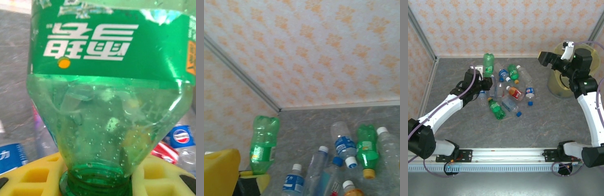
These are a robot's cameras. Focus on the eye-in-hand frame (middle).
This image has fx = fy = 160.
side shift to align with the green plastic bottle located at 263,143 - left by 5.0 in
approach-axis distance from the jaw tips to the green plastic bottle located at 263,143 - 8.2 in
